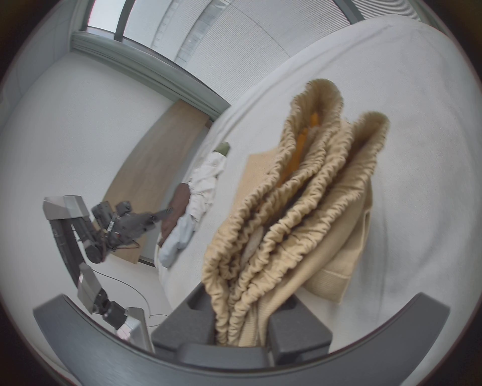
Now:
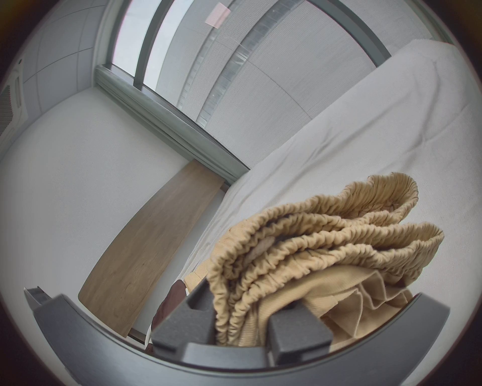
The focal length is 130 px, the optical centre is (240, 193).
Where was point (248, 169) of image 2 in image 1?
[229, 105]
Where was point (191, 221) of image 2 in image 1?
[183, 150]
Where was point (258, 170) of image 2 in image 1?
[239, 101]
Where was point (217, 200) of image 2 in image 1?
[203, 134]
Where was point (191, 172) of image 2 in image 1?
[177, 110]
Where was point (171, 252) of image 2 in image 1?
[168, 176]
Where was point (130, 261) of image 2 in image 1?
[133, 190]
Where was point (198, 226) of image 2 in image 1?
[189, 155]
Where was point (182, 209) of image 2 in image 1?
[174, 141]
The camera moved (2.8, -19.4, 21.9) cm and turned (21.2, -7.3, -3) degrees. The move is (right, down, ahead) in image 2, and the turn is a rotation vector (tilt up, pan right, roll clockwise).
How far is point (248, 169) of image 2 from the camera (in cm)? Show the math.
In image 1: (229, 105)
Lens distortion: too large to triangulate
Depth: about 119.0 cm
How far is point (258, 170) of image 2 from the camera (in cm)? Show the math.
In image 1: (239, 101)
Lens distortion: too large to triangulate
Depth: about 88.4 cm
